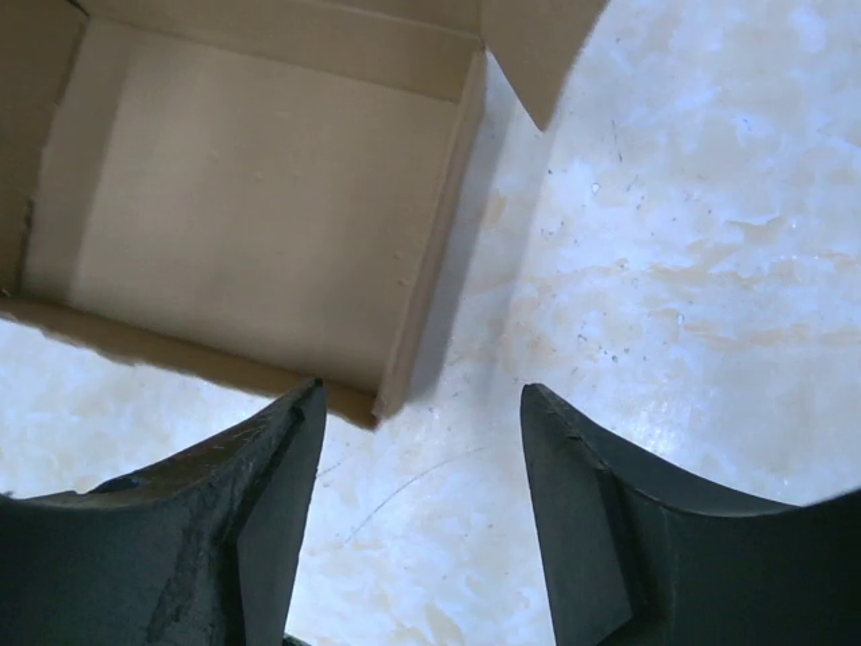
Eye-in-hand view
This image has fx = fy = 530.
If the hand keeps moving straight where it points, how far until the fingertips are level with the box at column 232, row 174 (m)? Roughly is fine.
Still 0.21 m.
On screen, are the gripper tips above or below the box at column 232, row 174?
The gripper tips appear below the box at column 232, row 174 in the image.
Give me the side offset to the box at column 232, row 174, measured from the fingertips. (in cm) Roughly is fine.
12 cm left, roughly.
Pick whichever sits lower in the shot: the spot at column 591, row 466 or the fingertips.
The spot at column 591, row 466 is lower in the shot.
